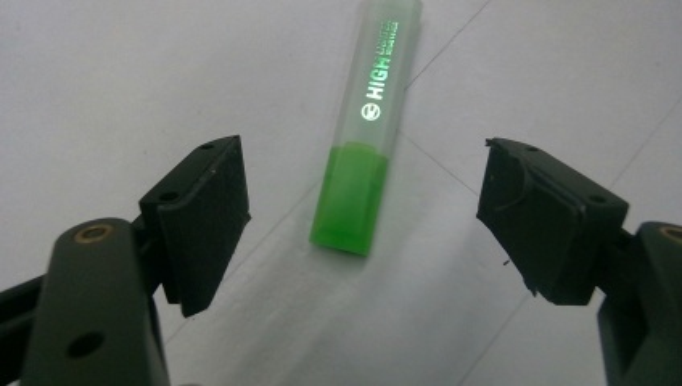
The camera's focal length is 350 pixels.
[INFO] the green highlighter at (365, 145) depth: 13.7 centimeters.
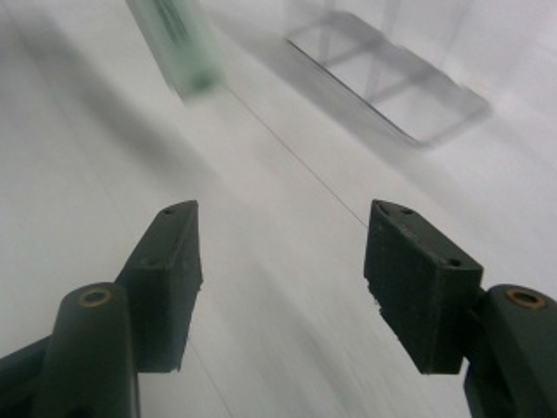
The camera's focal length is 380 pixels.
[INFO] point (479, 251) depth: 17.3 centimeters.
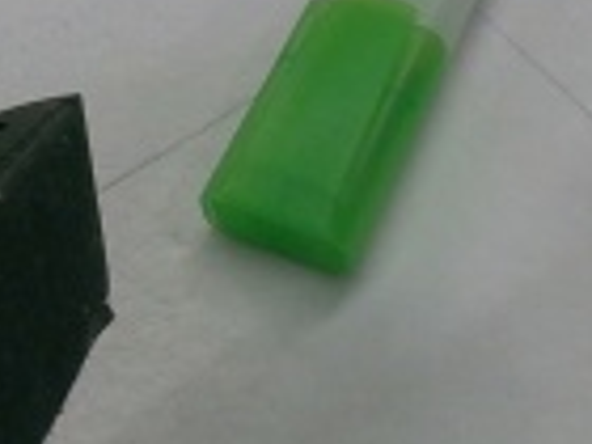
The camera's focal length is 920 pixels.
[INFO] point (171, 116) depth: 15.2 centimeters.
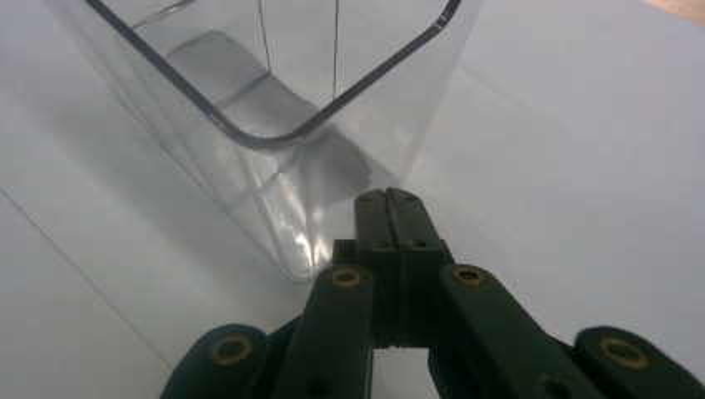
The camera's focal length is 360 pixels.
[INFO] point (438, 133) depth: 16.2 centimeters.
